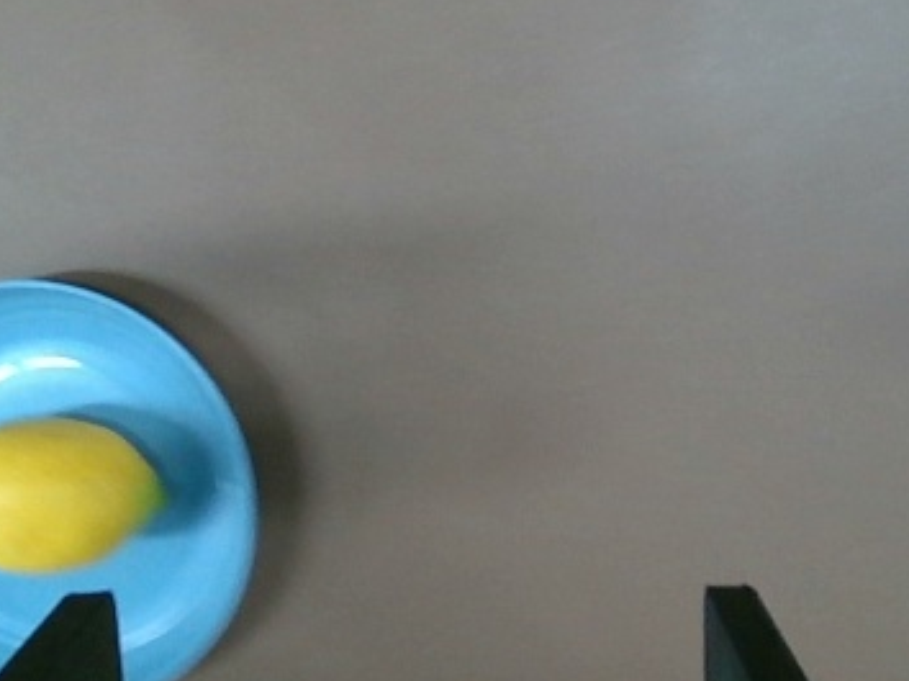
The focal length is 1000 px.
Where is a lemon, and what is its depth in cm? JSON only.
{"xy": [47, 494], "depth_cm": 40.0}
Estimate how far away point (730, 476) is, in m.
0.434
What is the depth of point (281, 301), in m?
0.442
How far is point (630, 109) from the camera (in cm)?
42.2
